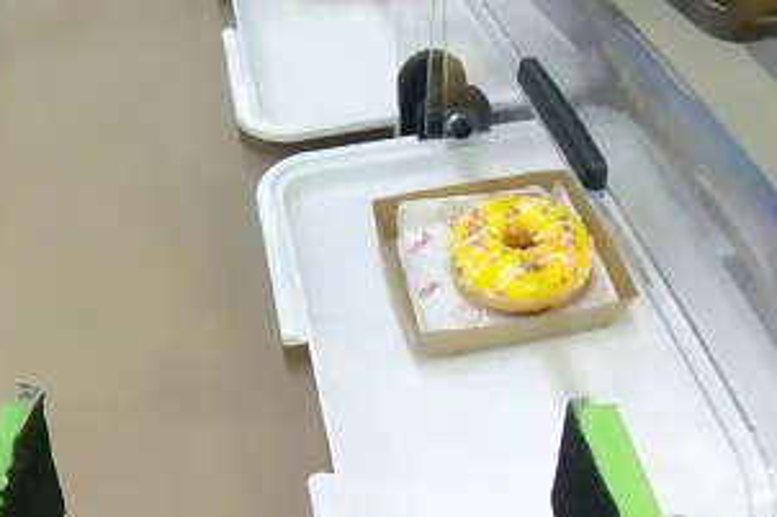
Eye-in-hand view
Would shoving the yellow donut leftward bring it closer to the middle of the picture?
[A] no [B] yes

B

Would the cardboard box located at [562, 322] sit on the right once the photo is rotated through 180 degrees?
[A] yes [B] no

B

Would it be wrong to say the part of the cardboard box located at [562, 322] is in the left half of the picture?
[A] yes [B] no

A

